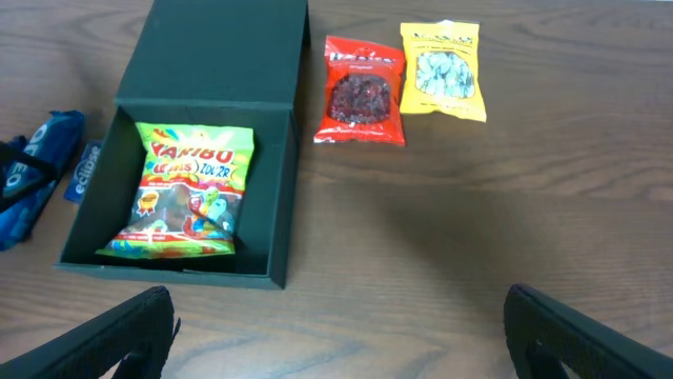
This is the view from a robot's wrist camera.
Work out how far the gripper fingertips are from the yellow packet.
41.1 cm
What is the vertical displacement of the lid from the gripper axis in the end effector's frame?
4.5 cm up
how far is the lid in front of gripper along the direction its pointing
35.2 cm
fingertips to the Haribo bag at (190, 193), forward component along the tool axis only?
28.2 cm
